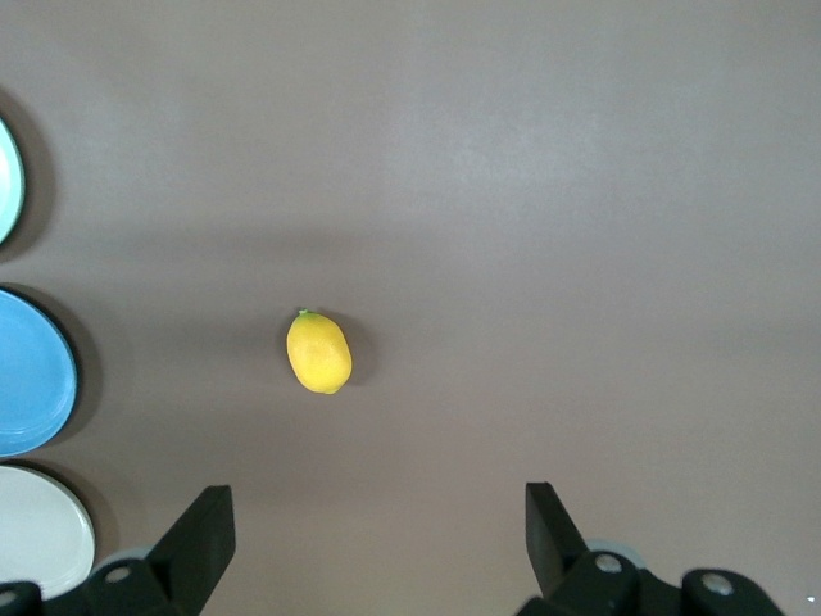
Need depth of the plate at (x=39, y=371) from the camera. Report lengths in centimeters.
I'd say 54.9 centimeters.
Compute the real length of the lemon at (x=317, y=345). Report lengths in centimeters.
I make the lemon at (x=317, y=345) about 9.2 centimeters.
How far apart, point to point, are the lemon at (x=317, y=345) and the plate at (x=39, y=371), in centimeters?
32.7 centimeters
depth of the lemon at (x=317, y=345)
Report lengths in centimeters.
Roughly 50.1 centimeters from the viewpoint.
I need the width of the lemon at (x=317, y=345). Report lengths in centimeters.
Close to 6.0 centimeters.
